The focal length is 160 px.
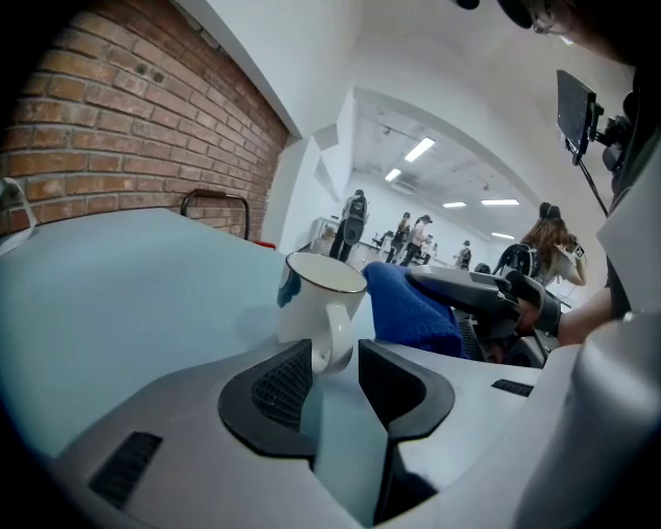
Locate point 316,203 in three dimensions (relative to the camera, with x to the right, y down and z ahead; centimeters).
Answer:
(-28.4, -120.9, 302.7)

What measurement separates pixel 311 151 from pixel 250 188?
66.6 cm

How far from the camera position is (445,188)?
413.5 centimetres

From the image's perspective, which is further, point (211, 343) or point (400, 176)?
point (400, 176)

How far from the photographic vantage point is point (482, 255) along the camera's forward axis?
4.502m

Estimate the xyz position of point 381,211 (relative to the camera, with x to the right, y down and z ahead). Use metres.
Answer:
(1.718, -1.821, 5.074)

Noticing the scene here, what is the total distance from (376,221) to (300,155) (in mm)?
4456

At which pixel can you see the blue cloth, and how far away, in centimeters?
(409,308), 9.8 centimeters

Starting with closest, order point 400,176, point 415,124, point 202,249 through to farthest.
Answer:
point 202,249 → point 415,124 → point 400,176

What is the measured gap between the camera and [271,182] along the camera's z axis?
3.945 feet

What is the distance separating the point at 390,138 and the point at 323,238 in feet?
9.666

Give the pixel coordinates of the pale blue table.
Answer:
(122, 290)

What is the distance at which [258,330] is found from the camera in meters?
0.165

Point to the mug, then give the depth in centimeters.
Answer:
[315,299], 11.3 centimeters

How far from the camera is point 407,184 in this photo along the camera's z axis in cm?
475.9

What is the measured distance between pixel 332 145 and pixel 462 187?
4570mm

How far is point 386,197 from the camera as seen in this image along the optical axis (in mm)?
4949

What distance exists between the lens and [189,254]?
250mm

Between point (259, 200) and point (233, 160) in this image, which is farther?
point (259, 200)

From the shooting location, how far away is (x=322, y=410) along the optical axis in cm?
10.2
